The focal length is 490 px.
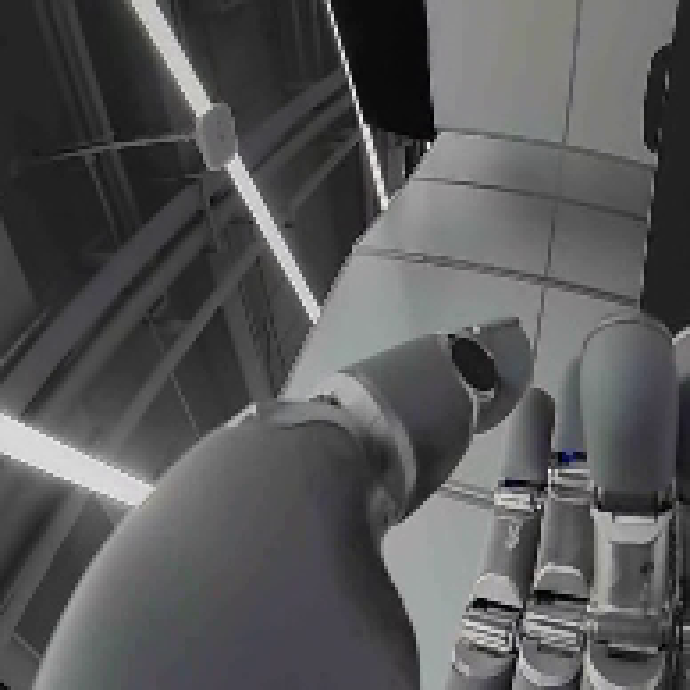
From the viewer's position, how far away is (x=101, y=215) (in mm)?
2575

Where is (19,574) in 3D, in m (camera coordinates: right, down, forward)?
(-1.338, 0.644, 1.617)

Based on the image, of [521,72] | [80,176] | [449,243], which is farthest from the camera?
[80,176]

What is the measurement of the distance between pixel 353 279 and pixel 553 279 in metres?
0.80

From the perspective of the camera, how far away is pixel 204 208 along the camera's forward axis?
2.40 m

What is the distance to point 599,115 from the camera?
1.52 m

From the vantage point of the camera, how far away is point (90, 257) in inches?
94.94

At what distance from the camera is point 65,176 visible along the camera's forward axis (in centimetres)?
238.5

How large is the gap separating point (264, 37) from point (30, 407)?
3369 millimetres

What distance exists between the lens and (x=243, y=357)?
132.91 inches

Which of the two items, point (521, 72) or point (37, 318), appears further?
point (37, 318)

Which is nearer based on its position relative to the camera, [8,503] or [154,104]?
[8,503]

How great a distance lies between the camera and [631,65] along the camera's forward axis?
52.89 inches

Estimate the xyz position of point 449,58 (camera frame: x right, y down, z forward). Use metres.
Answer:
(0.364, -0.874, 1.729)

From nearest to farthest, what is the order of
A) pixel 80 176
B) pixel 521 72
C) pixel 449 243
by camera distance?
pixel 521 72, pixel 449 243, pixel 80 176

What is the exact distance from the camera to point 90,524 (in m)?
2.19

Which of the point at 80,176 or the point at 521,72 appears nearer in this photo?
the point at 521,72

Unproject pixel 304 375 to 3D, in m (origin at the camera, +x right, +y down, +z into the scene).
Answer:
(-0.145, 0.083, 1.739)

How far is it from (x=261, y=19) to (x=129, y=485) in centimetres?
356.8

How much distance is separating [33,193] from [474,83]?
2085mm

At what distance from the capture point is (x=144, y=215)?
2.51 metres

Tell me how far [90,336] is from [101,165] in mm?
809

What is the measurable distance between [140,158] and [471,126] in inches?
66.53
